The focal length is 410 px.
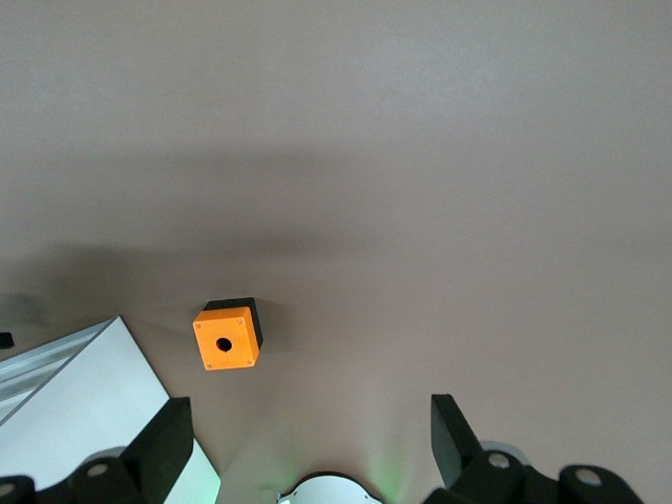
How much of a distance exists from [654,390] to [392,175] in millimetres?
537

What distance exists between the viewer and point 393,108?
504 mm

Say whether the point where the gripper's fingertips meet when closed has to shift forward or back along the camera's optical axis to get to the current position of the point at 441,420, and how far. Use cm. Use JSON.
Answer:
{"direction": "back", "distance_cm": 3.0}

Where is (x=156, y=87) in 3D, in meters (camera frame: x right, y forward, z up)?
(-0.227, 0.504, 0.208)

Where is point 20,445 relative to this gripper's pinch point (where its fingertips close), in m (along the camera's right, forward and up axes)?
(-0.307, 0.239, -0.132)

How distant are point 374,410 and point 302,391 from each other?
121 millimetres

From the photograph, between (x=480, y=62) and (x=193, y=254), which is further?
(x=193, y=254)

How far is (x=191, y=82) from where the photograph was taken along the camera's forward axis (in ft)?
1.642

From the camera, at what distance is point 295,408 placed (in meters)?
0.665

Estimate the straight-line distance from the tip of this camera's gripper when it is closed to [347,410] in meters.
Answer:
0.536

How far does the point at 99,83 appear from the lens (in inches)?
19.85

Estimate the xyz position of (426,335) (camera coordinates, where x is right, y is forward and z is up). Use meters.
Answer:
(0.133, 0.610, -0.123)

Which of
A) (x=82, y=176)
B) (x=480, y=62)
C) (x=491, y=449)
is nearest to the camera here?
(x=491, y=449)

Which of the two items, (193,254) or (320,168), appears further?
(193,254)

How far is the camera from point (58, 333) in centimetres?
62.6

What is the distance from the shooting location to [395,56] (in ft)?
1.588

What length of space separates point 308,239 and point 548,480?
47.7cm

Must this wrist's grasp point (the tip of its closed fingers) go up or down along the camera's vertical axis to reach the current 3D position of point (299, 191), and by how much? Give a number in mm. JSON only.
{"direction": "up", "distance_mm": 143}

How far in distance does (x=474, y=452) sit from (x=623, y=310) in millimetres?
603

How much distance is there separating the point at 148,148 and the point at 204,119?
86mm

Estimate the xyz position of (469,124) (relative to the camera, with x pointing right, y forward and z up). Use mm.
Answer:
(165, 507, 162)

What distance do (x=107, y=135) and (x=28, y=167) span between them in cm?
12.3

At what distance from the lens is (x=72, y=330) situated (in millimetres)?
624

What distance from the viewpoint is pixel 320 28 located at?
1.563 feet

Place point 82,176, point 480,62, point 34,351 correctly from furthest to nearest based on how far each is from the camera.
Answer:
point 34,351 → point 82,176 → point 480,62

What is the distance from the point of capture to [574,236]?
55.1 centimetres

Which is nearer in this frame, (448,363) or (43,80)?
(43,80)
